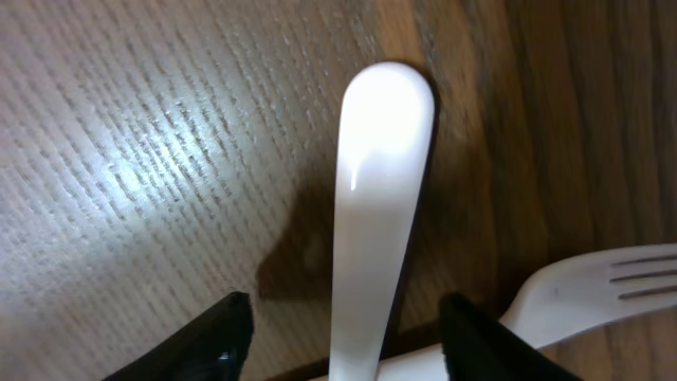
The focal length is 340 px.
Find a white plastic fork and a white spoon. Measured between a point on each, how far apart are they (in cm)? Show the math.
White plastic fork: pixel (605, 286), depth ≈ 10.4 cm
White spoon: pixel (388, 104), depth ≈ 8.4 cm
Offset in the image plane ≈ 8.6 cm
Depth offset = 10.4 − 8.4 = 2.0 cm
Total distance = √(offset in the image plane² + depth offset²) = √(8.6² + 2.0²) = 8.8 cm
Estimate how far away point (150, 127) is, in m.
0.087
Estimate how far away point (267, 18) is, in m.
0.080
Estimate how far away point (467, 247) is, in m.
0.099
